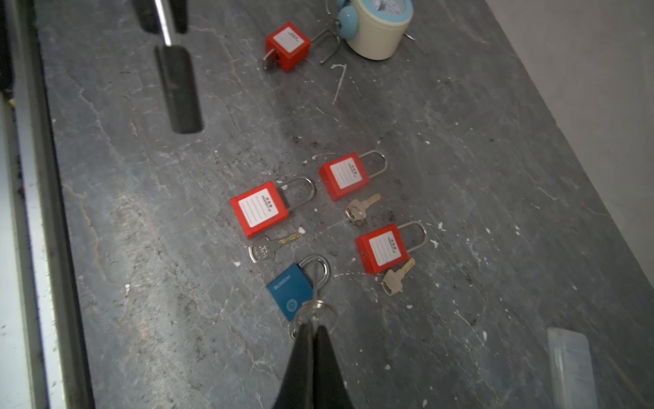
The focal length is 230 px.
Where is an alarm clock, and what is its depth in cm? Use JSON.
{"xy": [373, 21], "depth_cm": 29.0}
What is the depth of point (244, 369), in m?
0.204
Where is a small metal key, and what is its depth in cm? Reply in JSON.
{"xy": [391, 282], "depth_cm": 25.6}
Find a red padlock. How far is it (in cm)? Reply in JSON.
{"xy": [382, 250], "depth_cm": 24.4}
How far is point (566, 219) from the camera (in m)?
0.355
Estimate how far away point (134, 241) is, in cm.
20.9
